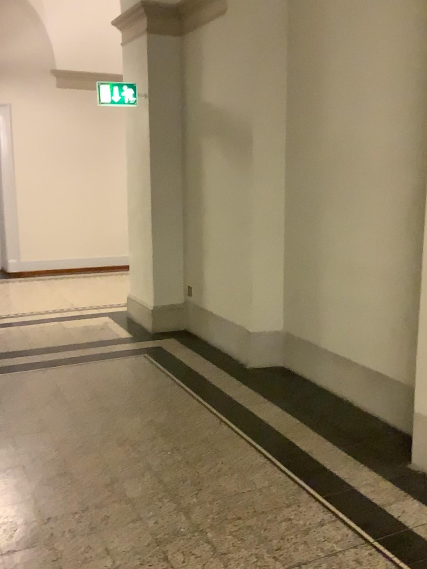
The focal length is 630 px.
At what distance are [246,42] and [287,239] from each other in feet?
4.91

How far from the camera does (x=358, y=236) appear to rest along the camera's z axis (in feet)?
13.3

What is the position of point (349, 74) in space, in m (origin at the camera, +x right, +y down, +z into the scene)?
(0.87, -1.35, 3.98)

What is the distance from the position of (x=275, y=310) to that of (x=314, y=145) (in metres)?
1.33

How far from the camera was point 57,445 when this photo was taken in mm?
3616

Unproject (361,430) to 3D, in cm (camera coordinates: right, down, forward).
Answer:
(90, 89, 379)

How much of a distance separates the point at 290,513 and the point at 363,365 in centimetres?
145

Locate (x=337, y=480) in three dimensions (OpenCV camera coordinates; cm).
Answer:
(63, 100, 318)

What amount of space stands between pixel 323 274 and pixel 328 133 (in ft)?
3.23

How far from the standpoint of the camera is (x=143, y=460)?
3.44 m

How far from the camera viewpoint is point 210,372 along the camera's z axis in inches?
193

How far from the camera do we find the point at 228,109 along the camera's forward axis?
4.79m

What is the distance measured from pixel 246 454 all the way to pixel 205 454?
0.23 metres

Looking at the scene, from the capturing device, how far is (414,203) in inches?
141

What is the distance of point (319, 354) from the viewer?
180 inches

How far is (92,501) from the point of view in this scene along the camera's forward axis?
3006 mm

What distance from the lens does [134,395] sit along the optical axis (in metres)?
4.42

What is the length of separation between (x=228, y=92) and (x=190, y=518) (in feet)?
10.5
